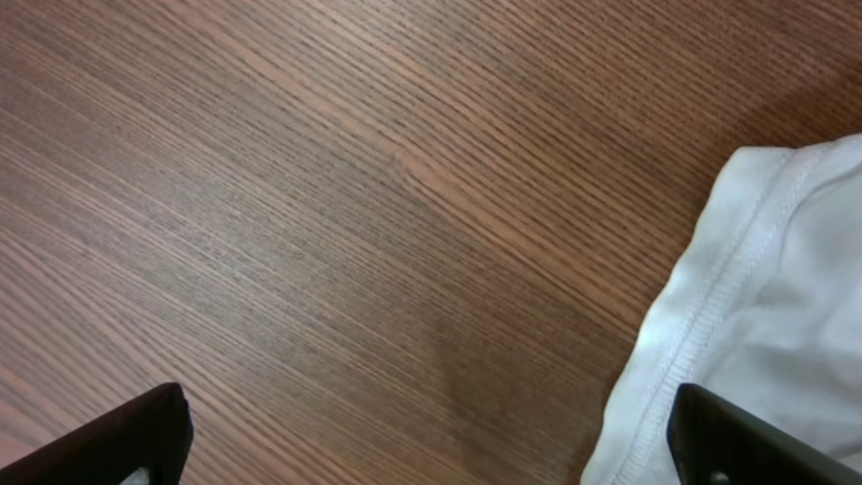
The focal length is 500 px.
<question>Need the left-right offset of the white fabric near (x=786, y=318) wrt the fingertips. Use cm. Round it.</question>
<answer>right by 12 cm</answer>
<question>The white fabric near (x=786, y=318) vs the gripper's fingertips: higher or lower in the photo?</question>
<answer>higher</answer>
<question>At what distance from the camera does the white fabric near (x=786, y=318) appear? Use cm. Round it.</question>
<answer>16 cm</answer>
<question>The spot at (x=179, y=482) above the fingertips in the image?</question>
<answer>no</answer>
